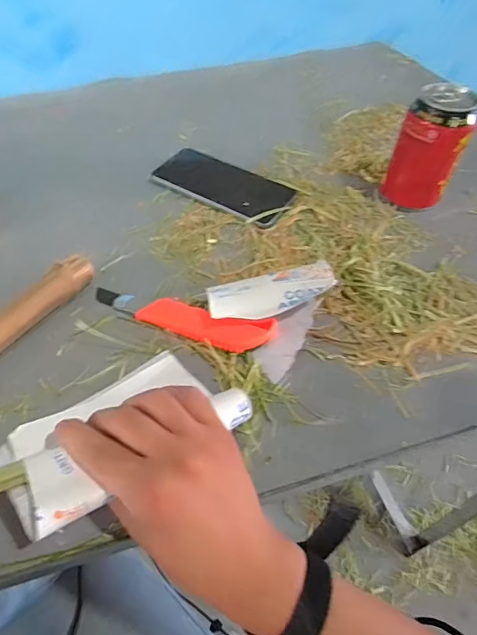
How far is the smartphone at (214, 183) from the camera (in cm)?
54.1
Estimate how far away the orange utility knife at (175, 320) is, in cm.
41.1
